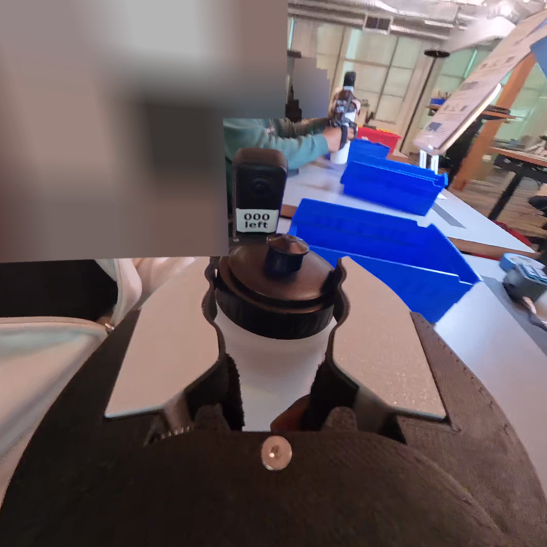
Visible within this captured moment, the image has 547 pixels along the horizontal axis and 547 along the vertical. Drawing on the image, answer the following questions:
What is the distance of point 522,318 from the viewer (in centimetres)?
48.0

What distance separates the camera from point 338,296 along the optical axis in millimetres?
99

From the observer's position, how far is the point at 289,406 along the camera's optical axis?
279mm

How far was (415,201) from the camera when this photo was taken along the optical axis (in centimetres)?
76.4

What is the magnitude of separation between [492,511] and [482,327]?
20.10 inches

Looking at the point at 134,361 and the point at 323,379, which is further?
the point at 323,379

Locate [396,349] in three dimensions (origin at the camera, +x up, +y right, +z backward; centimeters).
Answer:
(-2.3, 3.7, -7.7)

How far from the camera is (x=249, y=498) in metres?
0.044

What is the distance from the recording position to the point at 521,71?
375.5 centimetres

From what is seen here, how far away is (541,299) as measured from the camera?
0.543 m

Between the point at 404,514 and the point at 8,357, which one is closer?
the point at 404,514

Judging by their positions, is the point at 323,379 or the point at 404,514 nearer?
the point at 404,514

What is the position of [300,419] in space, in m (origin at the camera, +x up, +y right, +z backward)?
(-0.147, 0.028, -0.261)

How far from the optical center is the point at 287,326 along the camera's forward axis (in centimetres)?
11.6

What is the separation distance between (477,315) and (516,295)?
5.72 inches

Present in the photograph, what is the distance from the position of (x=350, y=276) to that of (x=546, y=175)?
275.5cm

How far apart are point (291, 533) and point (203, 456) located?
1.9 centimetres
